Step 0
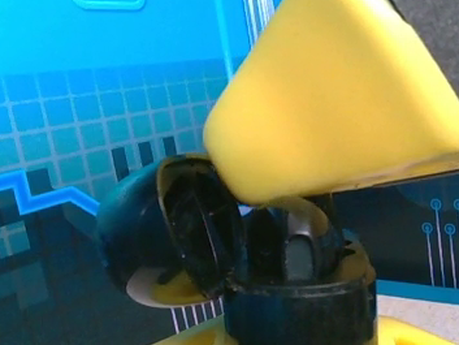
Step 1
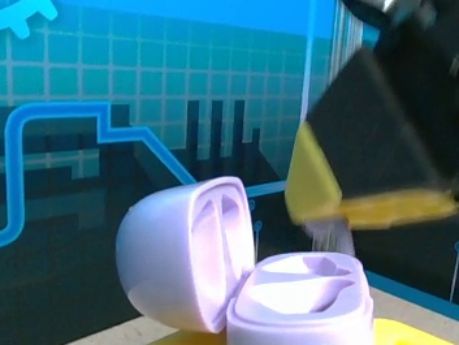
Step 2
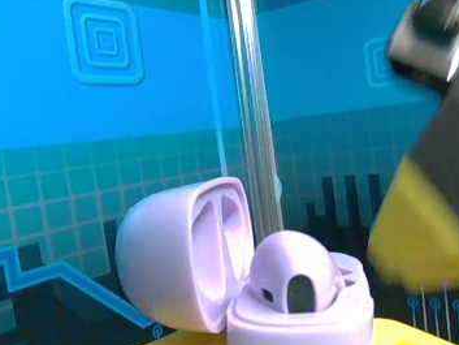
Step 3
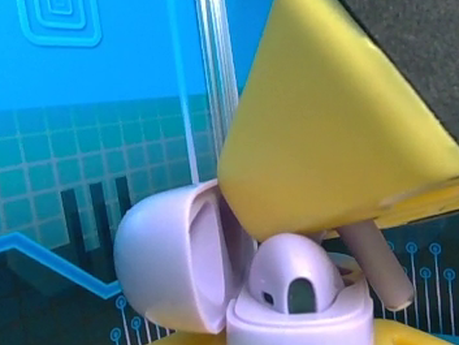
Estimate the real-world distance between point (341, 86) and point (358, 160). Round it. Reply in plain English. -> A string stretched from point (341, 86) to point (358, 160) would measure 1 cm.
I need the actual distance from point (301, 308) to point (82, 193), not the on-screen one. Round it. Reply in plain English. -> The Euclidean distance from point (301, 308) to point (82, 193) measures 66 cm.
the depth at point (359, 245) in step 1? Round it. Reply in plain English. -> The estimated depth of point (359, 245) in step 1 from the camera is 93 cm.
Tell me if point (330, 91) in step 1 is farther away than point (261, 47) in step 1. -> No
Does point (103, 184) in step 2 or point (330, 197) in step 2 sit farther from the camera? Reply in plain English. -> Between point (330, 197) in step 2 and point (103, 184) in step 2, the one that lies farther from the camera is point (330, 197) in step 2.
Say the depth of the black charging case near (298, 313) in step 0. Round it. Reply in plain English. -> Looking through the camera, the black charging case near (298, 313) in step 0 is about 6 cm away.
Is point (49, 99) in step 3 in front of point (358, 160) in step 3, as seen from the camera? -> No
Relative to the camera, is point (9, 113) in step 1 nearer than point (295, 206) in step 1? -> No
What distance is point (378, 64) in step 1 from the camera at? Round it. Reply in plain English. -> Point (378, 64) in step 1 appears at a camera distance of 17 cm.
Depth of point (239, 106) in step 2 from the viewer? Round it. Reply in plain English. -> Point (239, 106) in step 2 sits 90 cm from the camera.
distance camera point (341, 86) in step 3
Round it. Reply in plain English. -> The z-distance from the camera to point (341, 86) in step 3 is 6 cm.
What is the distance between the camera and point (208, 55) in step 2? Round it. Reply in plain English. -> The depth of point (208, 55) in step 2 is 85 cm.
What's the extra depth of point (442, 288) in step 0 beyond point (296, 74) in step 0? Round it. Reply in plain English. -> Along the optical axis, point (442, 288) in step 0 lies beyond point (296, 74) in step 0 by 69 cm.
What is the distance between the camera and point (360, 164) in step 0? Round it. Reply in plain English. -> The photo places point (360, 164) in step 0 at a depth of 7 cm.
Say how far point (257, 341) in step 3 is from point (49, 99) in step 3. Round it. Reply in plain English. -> Measured point to point, point (257, 341) in step 3 and point (49, 99) in step 3 are 65 cm apart.
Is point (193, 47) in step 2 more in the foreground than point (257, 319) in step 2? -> No
